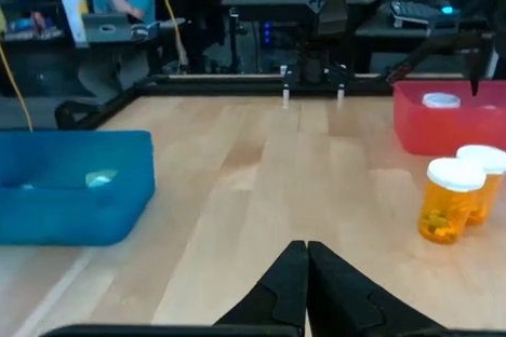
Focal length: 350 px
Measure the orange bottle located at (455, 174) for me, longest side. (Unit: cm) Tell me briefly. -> Somewhere around 7.7 cm.
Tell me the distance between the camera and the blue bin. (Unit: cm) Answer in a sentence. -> The camera is 28.9 cm from the blue bin.
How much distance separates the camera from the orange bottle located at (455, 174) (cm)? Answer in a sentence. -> I'd estimate 29.7 cm.
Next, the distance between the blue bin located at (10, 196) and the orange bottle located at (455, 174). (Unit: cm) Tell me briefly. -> Looks like 37.5 cm.
